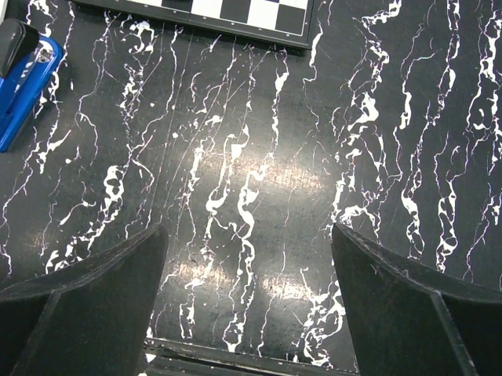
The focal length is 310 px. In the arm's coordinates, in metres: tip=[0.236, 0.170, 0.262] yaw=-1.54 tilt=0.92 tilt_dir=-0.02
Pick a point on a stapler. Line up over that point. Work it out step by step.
Stapler: at (28, 63)
Going straight down, the gripper lands at: (237, 216)
Gap right in the picture ≈ -0.251 m
Gap up in the picture ≈ 0.185 m
Picture right, in the arm's axes = (cos(yaw), sin(yaw)) = (cos(-1.54), sin(-1.54)) = (0.031, -1.000)
Picture up, in the arm's axes = (-sin(yaw), cos(yaw)) = (1.000, 0.031)
Move = gap right × picture right + gap up × picture up = -0.251 × (0.031, -1.000) + 0.185 × (1.000, 0.031) = (0.177, 0.257) m
Target = tip + move = (0.236, 0.170) + (0.177, 0.257) = (0.413, 0.427) m
Length of the move = √(0.177² + 0.257²) = 0.312 m
Lined up already (within 0.02 m)? 0.312 ≥ 0.02, so no
